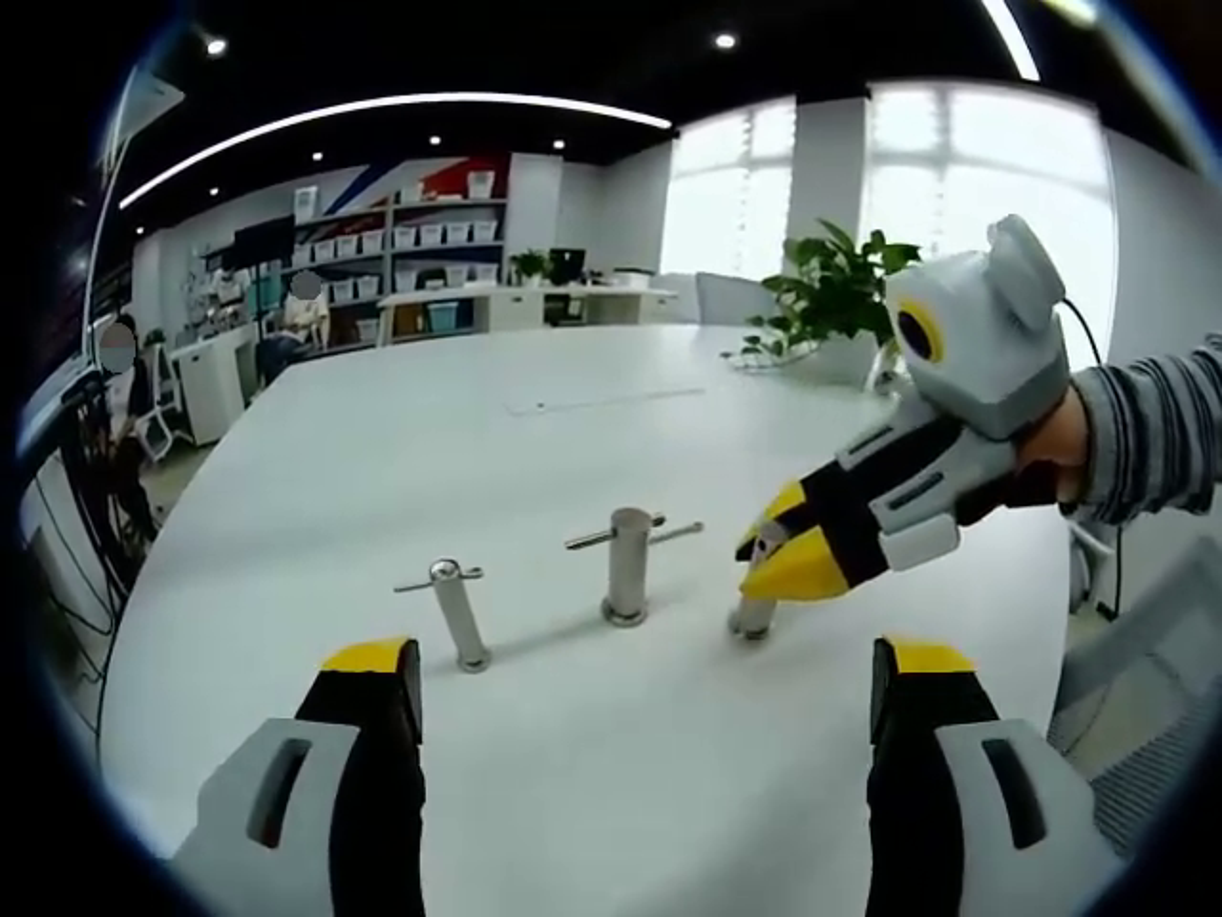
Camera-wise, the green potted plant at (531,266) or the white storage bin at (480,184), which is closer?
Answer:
green potted plant
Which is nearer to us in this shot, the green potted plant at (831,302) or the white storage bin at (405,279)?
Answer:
green potted plant
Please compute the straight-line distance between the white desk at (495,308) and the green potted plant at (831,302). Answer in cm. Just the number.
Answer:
239.4
